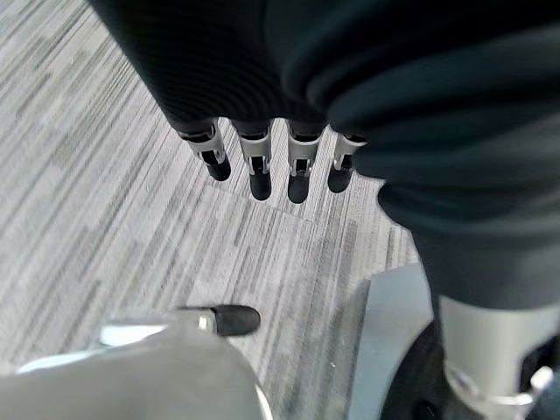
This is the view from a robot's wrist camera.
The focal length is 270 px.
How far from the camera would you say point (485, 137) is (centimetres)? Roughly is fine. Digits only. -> 5
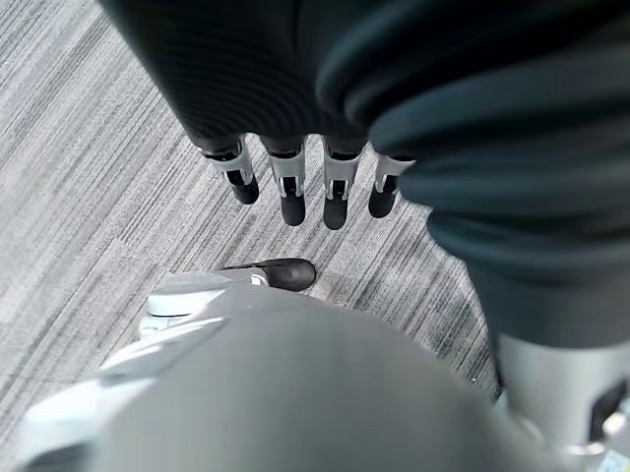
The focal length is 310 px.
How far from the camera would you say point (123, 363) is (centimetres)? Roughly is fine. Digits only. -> 17
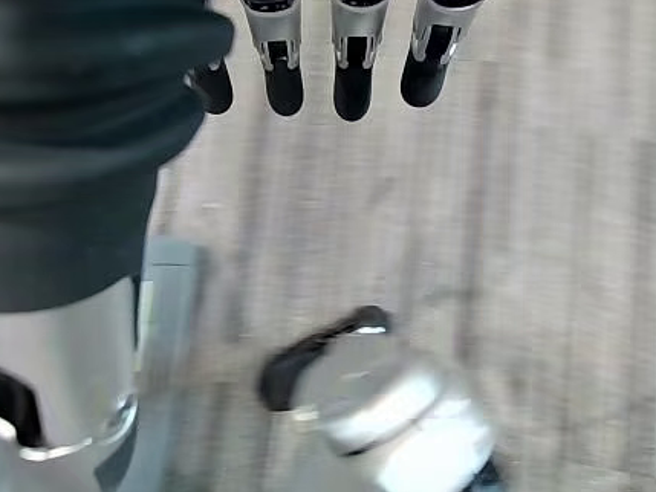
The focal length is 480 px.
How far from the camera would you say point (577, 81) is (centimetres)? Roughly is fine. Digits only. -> 59
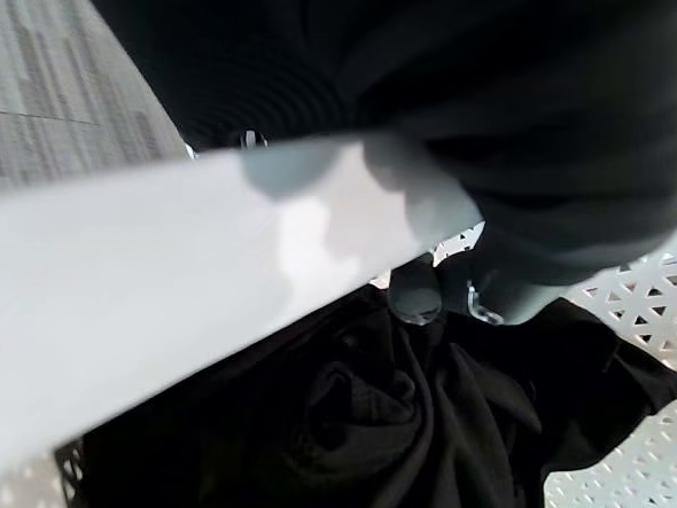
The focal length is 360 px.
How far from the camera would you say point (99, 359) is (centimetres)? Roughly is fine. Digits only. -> 6
